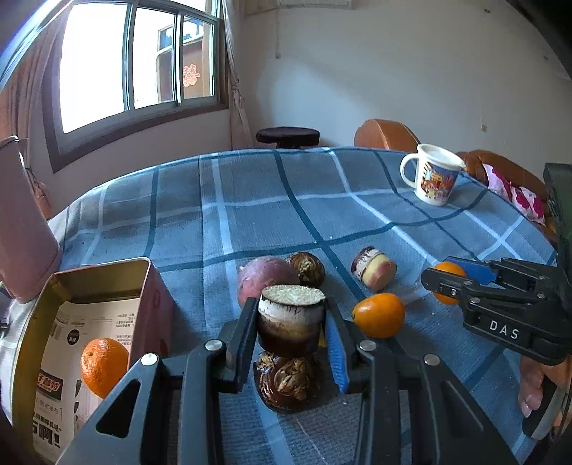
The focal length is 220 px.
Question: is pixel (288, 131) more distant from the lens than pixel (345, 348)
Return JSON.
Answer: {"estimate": true}

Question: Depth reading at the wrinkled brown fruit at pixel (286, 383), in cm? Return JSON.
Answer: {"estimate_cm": 10.4}

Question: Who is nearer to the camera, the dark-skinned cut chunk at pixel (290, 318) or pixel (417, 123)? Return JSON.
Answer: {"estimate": "dark-skinned cut chunk at pixel (290, 318)"}

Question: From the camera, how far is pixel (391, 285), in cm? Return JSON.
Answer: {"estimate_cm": 19.5}

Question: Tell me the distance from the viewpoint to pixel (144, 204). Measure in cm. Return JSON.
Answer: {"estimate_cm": 27.5}

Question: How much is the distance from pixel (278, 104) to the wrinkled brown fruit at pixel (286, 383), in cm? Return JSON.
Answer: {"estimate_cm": 261.7}

